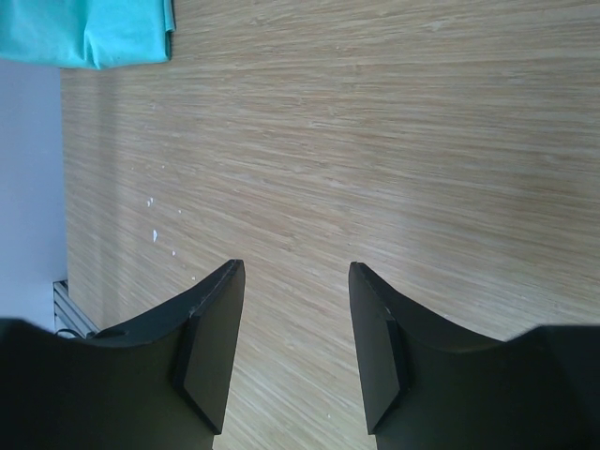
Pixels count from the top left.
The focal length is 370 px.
If the gripper moves 200 mm in the direction it points, is it still short of the cloth at column 63, row 33, or not? (Y/N)
Y.

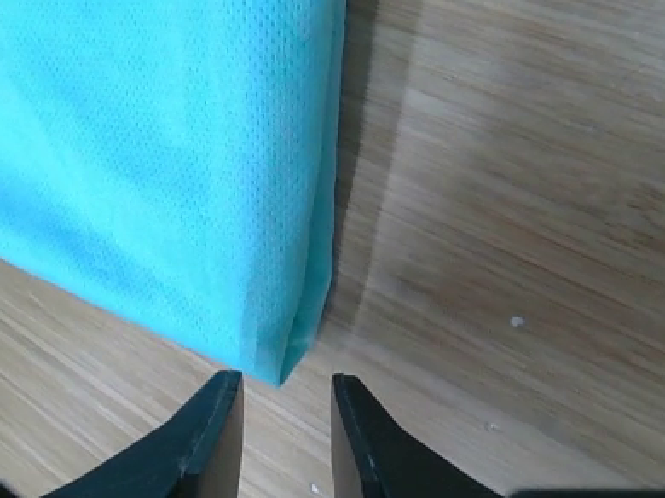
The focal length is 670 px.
If the gripper moves 30 mm in the direction it points, is it still short of the cloth at column 91, row 84, or not? (Y/N)
Y.

